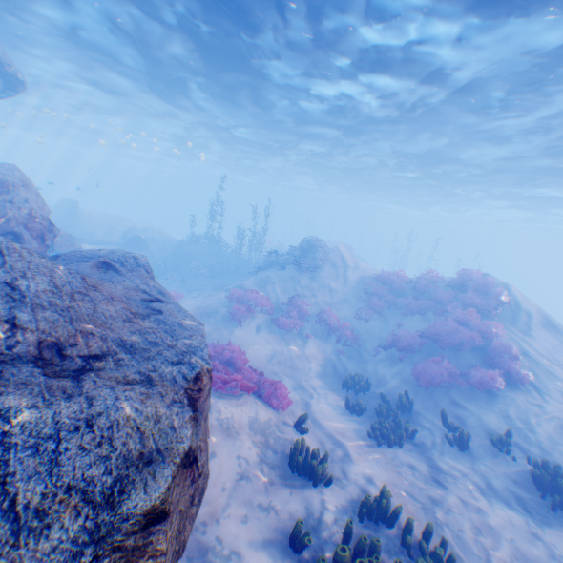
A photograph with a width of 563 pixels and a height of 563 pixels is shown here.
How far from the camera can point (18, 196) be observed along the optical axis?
9732mm

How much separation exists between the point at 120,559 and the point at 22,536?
704mm

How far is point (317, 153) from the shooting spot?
29.3 metres

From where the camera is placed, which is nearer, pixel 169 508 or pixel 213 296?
pixel 169 508

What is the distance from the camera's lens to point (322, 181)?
1746 inches

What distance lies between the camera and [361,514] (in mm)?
5880

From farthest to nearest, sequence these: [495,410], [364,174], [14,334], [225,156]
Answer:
[225,156] → [364,174] → [495,410] → [14,334]

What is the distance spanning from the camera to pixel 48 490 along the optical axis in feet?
7.39

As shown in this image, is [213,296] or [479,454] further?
[213,296]

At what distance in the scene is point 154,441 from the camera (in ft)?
9.52

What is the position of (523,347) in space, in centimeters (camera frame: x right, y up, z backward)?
(1020, -277, -1263)

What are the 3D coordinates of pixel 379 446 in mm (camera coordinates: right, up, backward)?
(2889, -4809, -9017)

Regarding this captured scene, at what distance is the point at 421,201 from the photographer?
45069 mm

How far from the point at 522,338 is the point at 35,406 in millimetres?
16807

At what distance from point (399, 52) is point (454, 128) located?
27.0 ft

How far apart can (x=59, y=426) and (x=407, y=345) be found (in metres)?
13.1

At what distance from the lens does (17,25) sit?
16.0 meters

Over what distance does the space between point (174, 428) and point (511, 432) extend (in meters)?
10.5

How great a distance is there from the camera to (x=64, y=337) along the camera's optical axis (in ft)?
12.6

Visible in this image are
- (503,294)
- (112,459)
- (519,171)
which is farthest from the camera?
(519,171)

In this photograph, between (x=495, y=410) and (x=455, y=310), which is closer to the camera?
(x=495, y=410)

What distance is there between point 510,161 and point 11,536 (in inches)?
1131

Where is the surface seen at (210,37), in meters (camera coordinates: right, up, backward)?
(-3.19, 11.05, -13.59)
